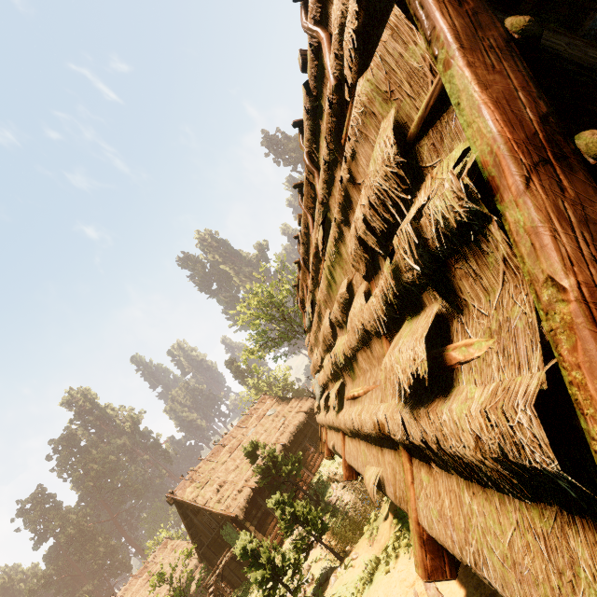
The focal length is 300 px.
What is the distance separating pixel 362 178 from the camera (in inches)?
118

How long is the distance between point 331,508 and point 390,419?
19713 millimetres

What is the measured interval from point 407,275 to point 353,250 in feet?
4.00

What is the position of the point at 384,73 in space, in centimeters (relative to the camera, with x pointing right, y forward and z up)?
(65, 224, 169)

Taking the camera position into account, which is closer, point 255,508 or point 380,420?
point 380,420

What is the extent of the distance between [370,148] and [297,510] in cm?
1485

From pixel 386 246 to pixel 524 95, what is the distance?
153 centimetres

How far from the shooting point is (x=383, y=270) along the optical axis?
2406 mm

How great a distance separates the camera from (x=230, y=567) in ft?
70.8

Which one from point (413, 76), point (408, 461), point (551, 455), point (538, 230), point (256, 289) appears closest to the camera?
point (551, 455)

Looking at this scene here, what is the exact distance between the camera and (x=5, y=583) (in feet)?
212

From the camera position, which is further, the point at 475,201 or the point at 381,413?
the point at 381,413

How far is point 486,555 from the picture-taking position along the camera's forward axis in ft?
5.61

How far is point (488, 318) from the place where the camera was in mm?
1520

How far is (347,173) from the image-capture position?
334cm

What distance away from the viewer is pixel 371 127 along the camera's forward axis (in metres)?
2.52

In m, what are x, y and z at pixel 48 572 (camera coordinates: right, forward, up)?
(-44.73, 53.31, -48.90)

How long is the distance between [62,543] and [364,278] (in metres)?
82.3

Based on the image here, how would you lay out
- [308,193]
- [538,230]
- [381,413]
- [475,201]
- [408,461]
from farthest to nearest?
1. [308,193]
2. [381,413]
3. [408,461]
4. [475,201]
5. [538,230]

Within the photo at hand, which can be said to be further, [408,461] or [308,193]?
[308,193]

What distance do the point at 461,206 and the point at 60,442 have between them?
298 ft

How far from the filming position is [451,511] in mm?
2061

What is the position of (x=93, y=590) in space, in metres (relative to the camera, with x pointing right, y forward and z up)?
(-37.06, 54.03, -52.93)
